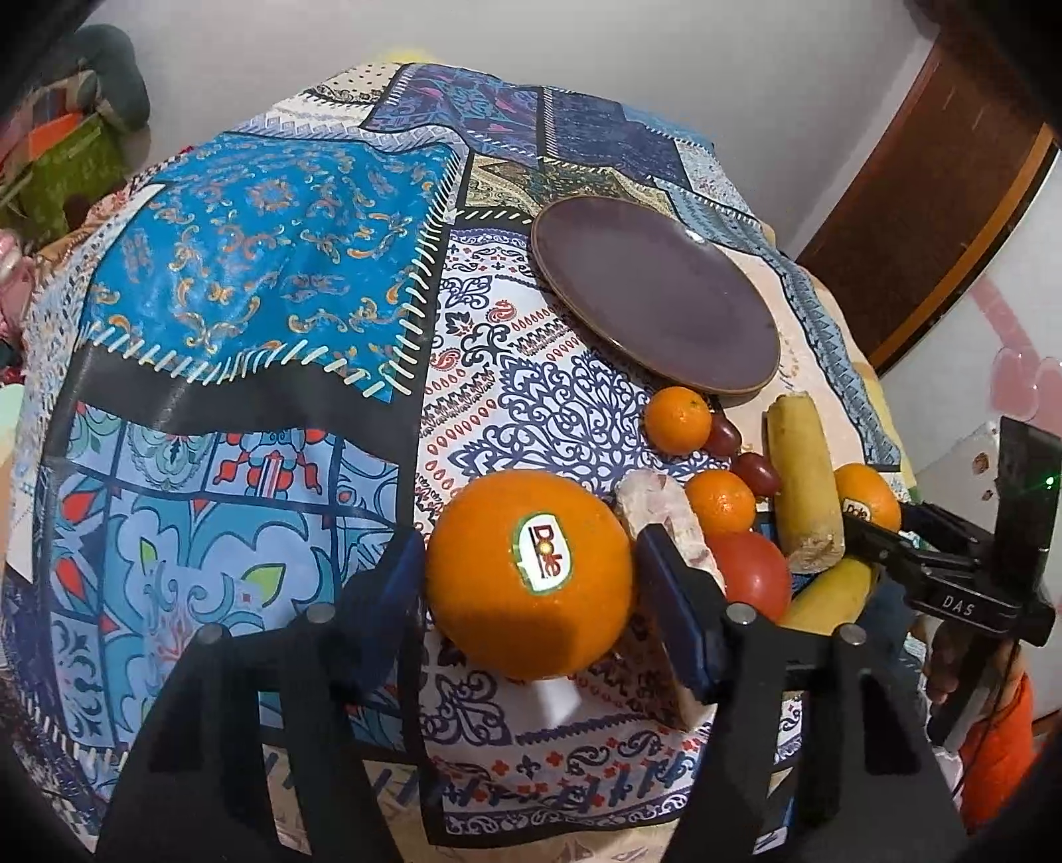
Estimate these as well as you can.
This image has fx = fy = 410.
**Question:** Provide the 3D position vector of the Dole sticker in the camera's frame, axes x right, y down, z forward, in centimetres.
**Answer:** (-0.1, 3.4, 9.1)

